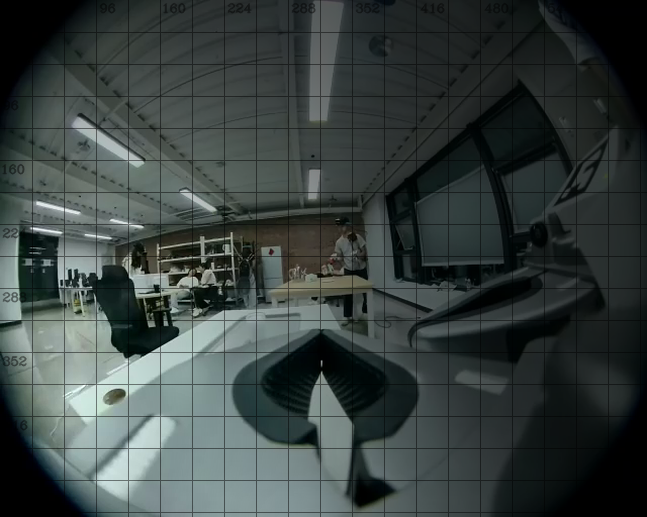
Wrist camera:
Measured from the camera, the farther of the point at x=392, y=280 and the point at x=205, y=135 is the point at x=392, y=280.
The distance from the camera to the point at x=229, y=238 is 11.4 ft.
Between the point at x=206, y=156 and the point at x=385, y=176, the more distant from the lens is the point at x=385, y=176.
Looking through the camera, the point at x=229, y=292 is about 11.3 ft away.
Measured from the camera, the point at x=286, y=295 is 4.1 ft away.
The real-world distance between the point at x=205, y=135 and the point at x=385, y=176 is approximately 10.0 ft.
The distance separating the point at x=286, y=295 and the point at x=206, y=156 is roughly 7.9 ft.
